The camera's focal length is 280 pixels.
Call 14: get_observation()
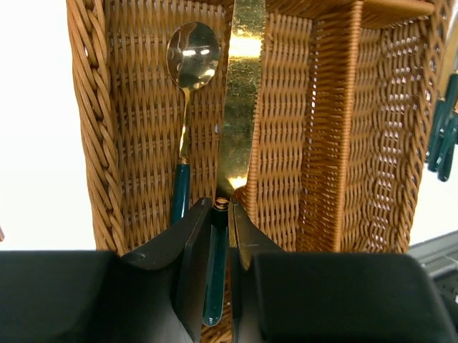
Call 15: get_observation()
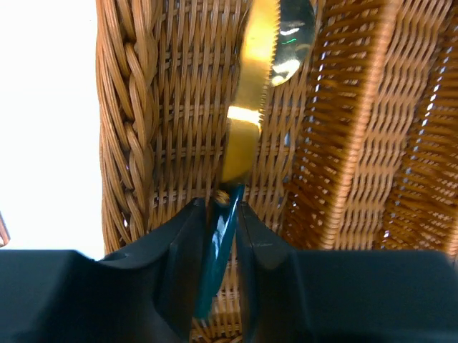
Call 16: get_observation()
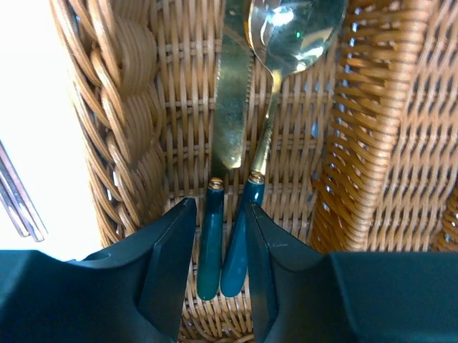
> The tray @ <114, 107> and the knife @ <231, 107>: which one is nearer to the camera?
The tray.
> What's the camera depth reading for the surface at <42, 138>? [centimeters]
15 cm.
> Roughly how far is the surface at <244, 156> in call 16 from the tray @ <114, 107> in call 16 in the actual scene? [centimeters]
8 cm.
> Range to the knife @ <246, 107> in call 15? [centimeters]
13 cm.
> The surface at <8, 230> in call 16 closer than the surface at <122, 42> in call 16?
No.
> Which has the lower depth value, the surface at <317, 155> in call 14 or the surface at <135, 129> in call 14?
The surface at <135, 129> in call 14.
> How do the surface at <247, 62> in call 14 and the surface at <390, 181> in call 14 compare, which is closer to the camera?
The surface at <247, 62> in call 14.
